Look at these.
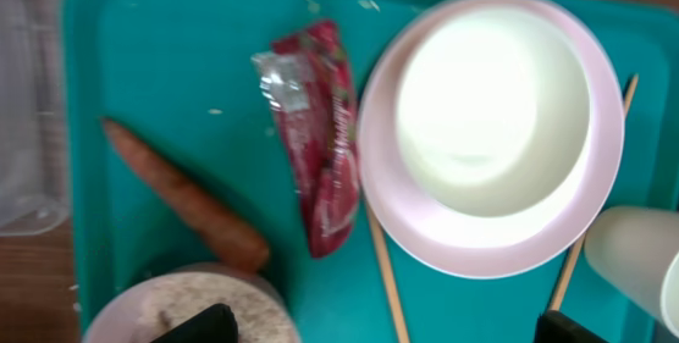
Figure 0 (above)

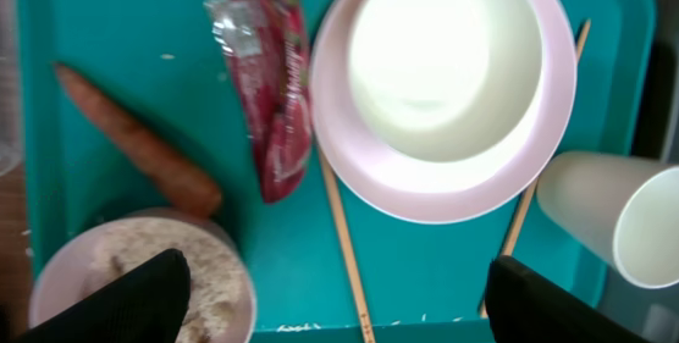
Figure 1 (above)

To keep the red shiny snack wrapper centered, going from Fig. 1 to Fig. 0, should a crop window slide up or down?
Down
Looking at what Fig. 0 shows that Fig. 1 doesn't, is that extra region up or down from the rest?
Up
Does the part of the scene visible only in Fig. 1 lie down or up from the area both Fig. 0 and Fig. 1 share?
Down
